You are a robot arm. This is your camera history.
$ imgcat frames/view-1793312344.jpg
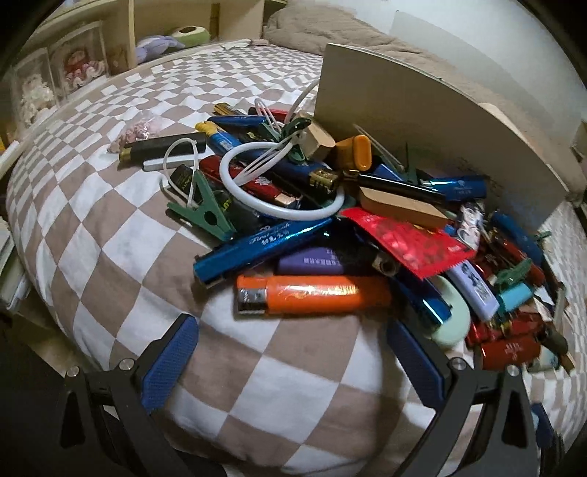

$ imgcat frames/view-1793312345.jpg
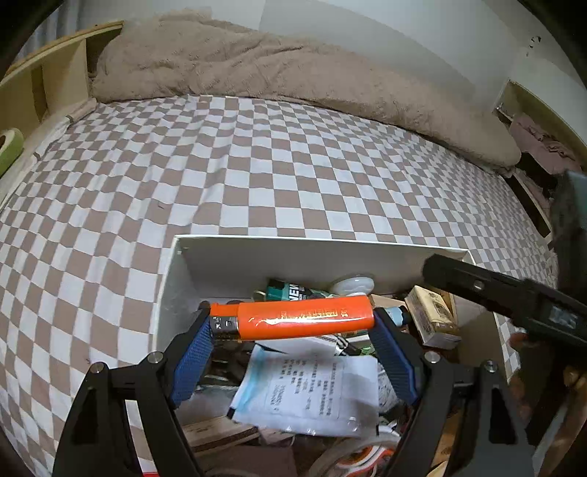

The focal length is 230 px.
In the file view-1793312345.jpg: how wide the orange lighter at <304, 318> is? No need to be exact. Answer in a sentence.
That'd be about 2 centimeters.
